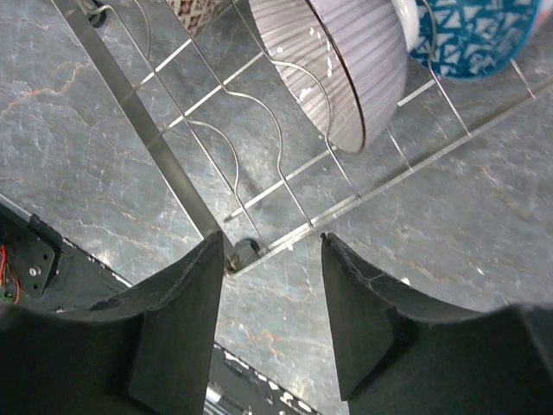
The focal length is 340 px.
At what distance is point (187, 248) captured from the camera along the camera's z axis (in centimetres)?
32.1

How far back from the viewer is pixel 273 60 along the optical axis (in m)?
0.228

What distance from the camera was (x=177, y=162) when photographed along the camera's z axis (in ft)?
1.019

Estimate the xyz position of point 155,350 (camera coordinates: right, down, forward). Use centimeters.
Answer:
(-2.3, 2.7, 6.4)

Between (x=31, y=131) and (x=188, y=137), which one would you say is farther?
(x=31, y=131)

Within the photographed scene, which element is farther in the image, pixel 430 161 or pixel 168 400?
pixel 430 161

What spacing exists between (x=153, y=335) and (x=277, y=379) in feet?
0.946

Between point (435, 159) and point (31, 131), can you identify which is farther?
point (31, 131)

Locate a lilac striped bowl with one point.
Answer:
[345, 69]

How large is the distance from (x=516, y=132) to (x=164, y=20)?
0.296 m

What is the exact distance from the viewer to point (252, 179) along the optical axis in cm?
29.4

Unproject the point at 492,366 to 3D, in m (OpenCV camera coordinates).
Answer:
(0.026, 0.019, 0.040)

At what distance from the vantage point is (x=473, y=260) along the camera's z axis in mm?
256

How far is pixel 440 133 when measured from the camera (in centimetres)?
24.9

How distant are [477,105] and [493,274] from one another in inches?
4.99

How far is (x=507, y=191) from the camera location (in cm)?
24.3

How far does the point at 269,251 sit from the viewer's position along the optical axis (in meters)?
0.299
